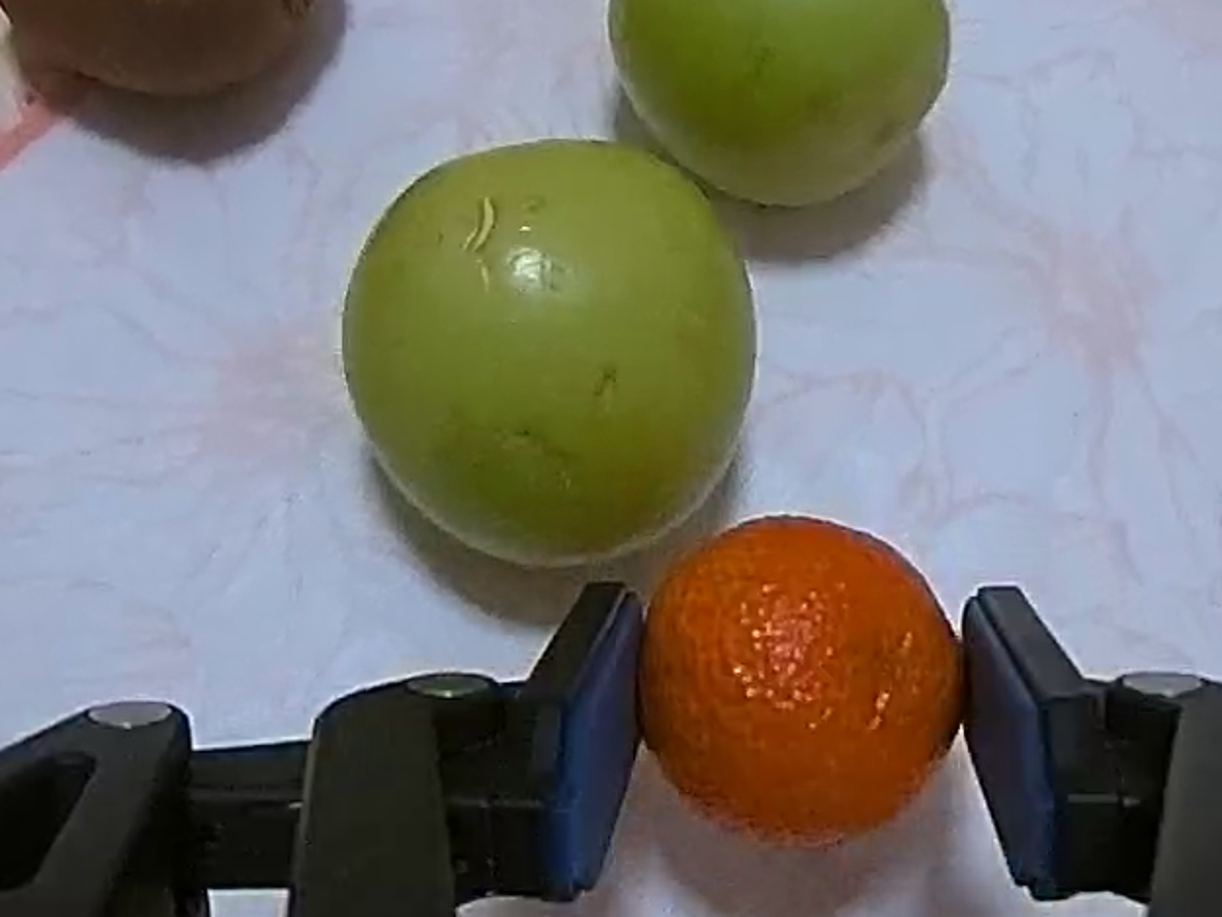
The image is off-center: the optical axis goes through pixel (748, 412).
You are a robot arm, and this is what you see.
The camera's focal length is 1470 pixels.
1. The camera defines the axes x right, y forward, z up. What's the position of the mandarin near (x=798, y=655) relative to it in mm?
(1, 131, -35)
2. Please provide the camera-relative position of the glossy round green apple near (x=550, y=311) as an (x, y, z) triple in mm, using the convention x right, y forward, z up.
(-29, 175, -4)
